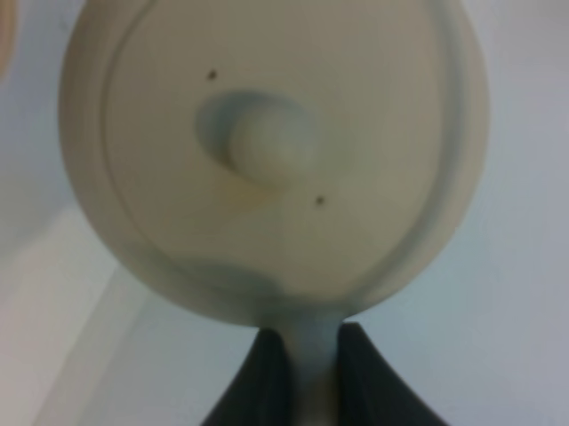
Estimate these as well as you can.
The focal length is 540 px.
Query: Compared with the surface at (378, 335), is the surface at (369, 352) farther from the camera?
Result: no
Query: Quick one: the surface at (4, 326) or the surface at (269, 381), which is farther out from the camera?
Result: the surface at (4, 326)
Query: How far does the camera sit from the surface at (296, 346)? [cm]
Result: about 10.8 cm
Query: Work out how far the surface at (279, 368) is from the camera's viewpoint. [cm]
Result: about 9.7 cm
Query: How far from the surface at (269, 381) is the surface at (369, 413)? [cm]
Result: about 1.8 cm
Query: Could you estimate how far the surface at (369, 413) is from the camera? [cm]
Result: about 8.2 cm
